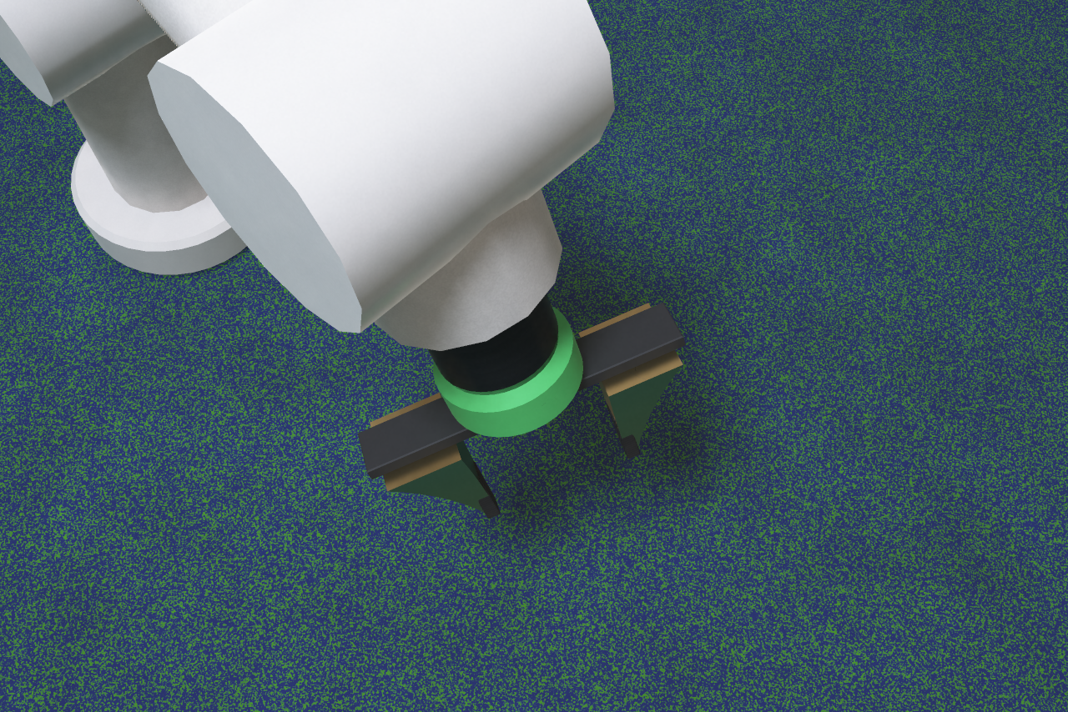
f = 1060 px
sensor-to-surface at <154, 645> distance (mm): 557
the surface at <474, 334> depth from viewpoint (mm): 339
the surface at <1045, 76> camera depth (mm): 750
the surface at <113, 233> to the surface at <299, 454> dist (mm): 176
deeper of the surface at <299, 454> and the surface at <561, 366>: surface at <299, 454>
